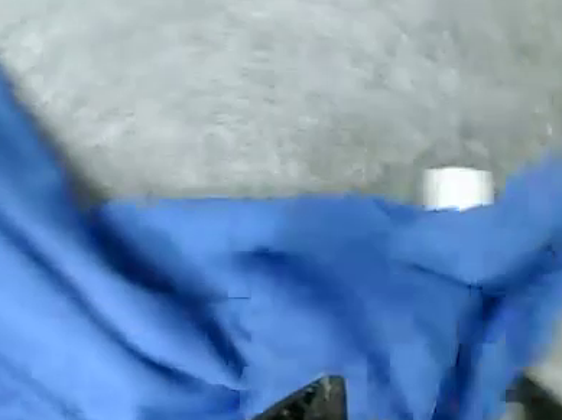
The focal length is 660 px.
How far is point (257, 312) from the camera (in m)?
0.265
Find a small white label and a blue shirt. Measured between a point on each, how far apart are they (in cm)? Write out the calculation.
Small white label: at (454, 186), depth ≈ 27.3 cm
Blue shirt: at (146, 328), depth ≈ 25.9 cm
Difference across the image ≈ 13.6 cm
Depth difference = 27.3 - 25.9 = 1.4 cm
Total distance = sqrt(difference across the image^2 + depth difference^2) = sqrt(13.6^2 + 1.4^2) = 13.7 cm
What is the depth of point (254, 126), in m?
0.271
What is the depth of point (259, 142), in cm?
27.1
